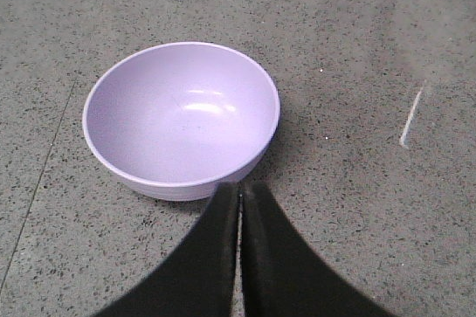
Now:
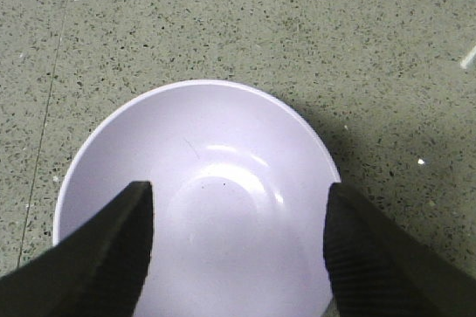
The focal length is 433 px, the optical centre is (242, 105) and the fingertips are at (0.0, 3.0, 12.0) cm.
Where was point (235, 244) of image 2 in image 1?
[199, 144]
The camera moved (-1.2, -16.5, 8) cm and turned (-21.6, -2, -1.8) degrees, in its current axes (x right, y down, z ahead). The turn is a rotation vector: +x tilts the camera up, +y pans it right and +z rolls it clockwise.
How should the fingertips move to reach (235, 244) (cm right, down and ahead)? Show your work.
In image 1: (199, 144)
Lens distortion: small
Corrected for the turn = (199, 144) rotated by (21.6, 2, 1.8) degrees = (214, -24)
Disparity in y = -24 - 244 = -268 px
Pixels from centre = -24 - 105 = -129 px
Depth = (focal length * move down - pixels from centre * move ahead) / disparity = (433 * (-16.5) - (-129) * 8) / (-268) = (-7144.5 - (-1032)) / (-268) = -6112.5 / (-268) = 22.8 cm
Right of the camera = (x - centre x) * depth / focal length = (235 - 242) * 22.8 / 433 = -0.4 cm
Down from the camera = (y - centre y) * depth / focal length = (244 - 105) * 22.8 / 433 = 7.3 cm
From the fingertips = (right, down, depth) - fingertips = (-0.4, 7.3, 22.8) - (0.0, 3.0, 12.0) = (-0.4, 4.3, 10.8) cm
Would the fingertips close on that exact spot? no
